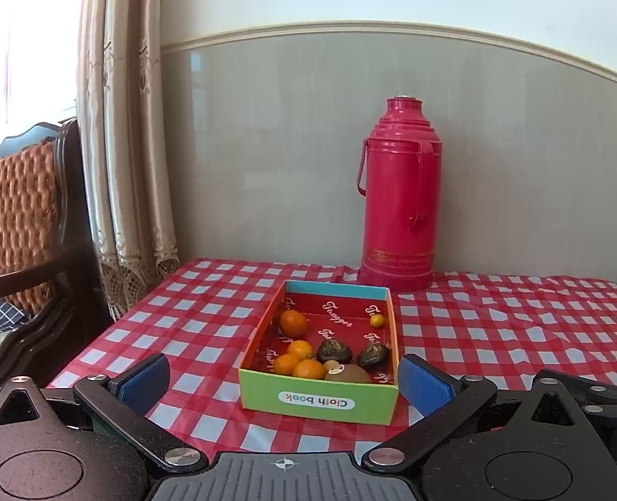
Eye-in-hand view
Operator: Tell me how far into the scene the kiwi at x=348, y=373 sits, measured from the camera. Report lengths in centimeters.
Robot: The camera is 35.2 centimeters from the kiwi at x=348, y=373.
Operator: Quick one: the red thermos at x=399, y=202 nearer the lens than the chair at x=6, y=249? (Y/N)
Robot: Y
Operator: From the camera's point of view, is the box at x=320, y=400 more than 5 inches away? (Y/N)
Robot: Y
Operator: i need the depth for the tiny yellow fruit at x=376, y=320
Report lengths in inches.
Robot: The tiny yellow fruit at x=376, y=320 sits about 20.1 inches away.
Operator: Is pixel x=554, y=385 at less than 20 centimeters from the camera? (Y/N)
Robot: Y
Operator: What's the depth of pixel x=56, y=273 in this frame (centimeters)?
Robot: Close to 64.3 centimeters.
